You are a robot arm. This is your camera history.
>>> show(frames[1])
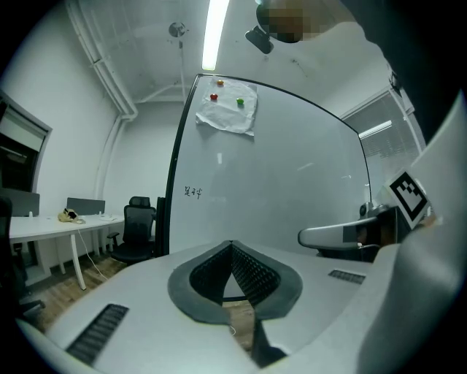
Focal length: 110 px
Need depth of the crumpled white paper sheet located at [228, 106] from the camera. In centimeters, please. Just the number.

35.2

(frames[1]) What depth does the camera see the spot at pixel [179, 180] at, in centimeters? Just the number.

29.3

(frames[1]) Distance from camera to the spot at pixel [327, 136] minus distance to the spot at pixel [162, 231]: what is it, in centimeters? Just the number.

16.5

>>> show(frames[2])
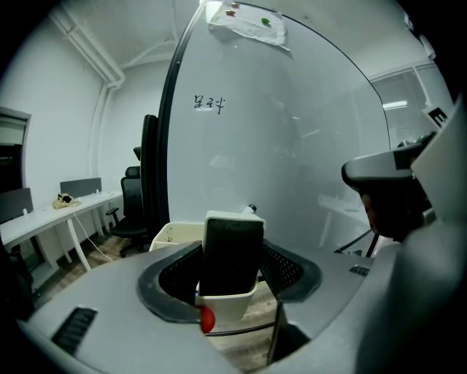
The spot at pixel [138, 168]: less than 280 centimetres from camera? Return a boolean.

True

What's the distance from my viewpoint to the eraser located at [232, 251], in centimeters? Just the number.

7.9

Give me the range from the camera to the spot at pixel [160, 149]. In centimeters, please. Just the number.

14.2

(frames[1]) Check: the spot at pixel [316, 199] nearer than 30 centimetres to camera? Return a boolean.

False

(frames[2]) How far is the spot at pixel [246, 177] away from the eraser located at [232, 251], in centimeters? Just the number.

11.6

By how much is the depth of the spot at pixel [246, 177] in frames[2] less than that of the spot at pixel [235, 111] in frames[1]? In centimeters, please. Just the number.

18.3

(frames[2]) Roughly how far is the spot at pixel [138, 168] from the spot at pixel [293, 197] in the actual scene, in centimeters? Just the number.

187.7

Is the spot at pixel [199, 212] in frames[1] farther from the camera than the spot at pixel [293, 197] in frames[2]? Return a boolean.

True

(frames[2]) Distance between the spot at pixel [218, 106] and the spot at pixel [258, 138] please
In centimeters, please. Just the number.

8.0

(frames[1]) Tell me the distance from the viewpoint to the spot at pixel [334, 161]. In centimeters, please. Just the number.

41.1

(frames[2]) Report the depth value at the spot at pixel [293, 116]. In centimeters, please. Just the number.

16.9

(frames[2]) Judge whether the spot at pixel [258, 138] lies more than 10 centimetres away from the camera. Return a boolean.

True

